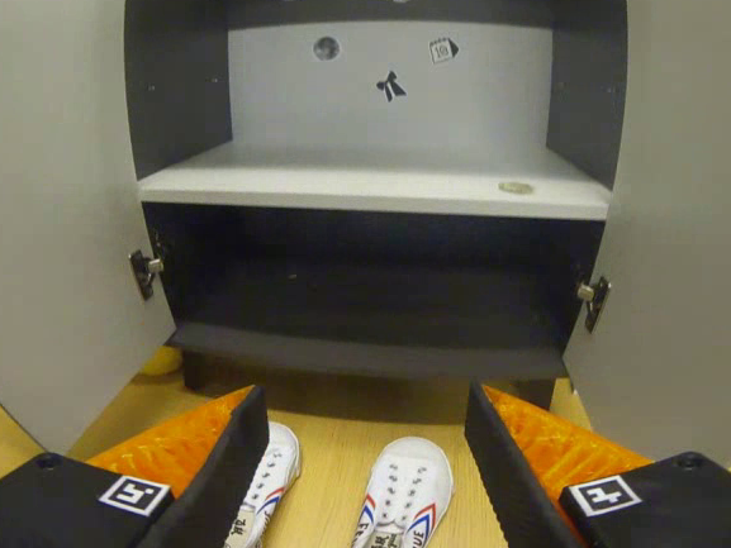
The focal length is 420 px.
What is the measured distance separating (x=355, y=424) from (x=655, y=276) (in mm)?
378

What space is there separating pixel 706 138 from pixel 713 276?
0.316ft

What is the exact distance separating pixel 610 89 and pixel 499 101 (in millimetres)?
236

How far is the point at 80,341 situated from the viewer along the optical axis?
28.5 centimetres

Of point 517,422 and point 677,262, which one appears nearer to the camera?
point 517,422

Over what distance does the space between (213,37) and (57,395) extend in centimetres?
53.3

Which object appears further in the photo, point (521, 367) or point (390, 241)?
point (390, 241)

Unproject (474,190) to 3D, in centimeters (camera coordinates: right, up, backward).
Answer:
(9.6, 8.1, -33.5)

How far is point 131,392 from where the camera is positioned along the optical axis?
48.1 centimetres

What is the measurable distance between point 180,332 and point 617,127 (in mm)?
522

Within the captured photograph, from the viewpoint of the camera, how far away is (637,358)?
0.826 feet

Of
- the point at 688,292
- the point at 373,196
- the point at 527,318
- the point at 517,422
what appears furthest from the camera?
the point at 527,318

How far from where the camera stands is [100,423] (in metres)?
0.422

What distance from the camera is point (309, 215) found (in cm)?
59.2

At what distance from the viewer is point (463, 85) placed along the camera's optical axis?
50.0cm

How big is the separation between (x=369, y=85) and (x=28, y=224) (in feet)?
1.569

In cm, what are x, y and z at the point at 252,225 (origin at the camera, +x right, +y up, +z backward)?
(-17.8, 8.3, -61.1)

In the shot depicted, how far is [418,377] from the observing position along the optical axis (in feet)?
1.304

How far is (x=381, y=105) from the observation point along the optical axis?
1.744 ft

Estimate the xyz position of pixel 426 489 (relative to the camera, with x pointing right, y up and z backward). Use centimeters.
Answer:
(5.5, -23.1, -32.5)

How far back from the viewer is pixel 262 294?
1.699 feet

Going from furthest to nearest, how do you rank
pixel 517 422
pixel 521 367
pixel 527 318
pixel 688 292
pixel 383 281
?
pixel 383 281 > pixel 527 318 > pixel 521 367 > pixel 688 292 > pixel 517 422
